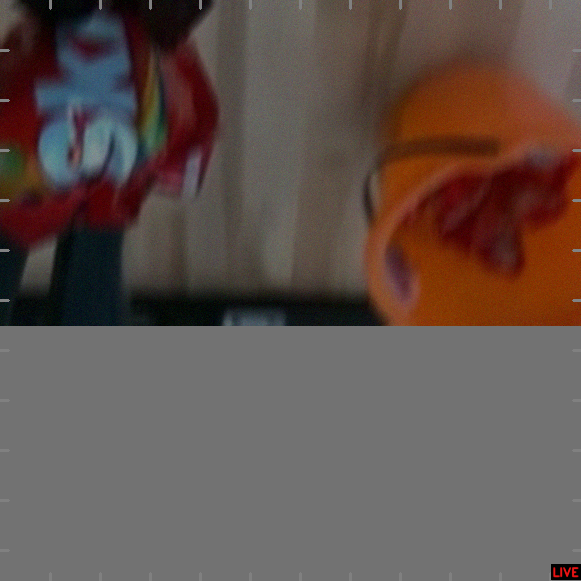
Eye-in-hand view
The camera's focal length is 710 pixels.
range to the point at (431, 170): 381mm
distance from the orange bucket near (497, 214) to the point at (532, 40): 118mm
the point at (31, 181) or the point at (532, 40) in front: The point at (31, 181)
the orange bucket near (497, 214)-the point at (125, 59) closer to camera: The point at (125, 59)
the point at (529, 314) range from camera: 474mm
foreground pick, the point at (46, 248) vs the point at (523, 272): The point at (523, 272)
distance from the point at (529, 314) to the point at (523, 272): 27mm
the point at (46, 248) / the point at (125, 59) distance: 513mm
